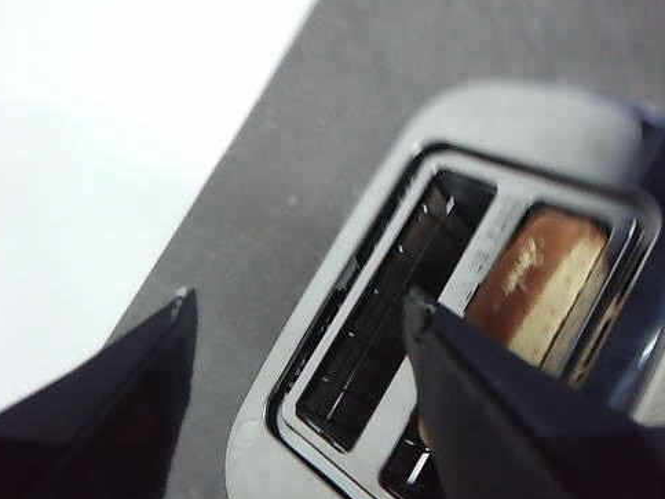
The axial distance from the jaws to the bread is 12.3 cm.
Horizontally, the bread is offset from the gripper to the right.
